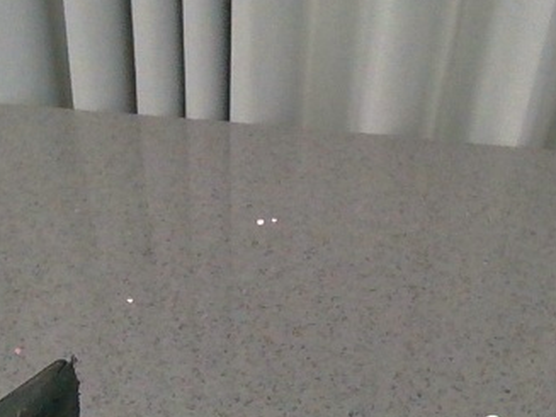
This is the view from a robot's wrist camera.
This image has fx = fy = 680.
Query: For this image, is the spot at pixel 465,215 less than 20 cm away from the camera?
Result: no
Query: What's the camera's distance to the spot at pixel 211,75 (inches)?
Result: In camera coordinates, the spot at pixel 211,75 has a depth of 27.6 in.
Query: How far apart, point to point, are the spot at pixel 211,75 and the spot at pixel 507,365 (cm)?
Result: The spot at pixel 211,75 and the spot at pixel 507,365 sit about 42.5 cm from each other.
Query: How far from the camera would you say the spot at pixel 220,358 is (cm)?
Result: The spot at pixel 220,358 lies at roughly 41.3 cm from the camera.
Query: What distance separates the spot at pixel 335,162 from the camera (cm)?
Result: Along the camera's viewing axis, the spot at pixel 335,162 is 64.5 cm out.
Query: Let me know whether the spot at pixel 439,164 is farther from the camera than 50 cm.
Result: yes
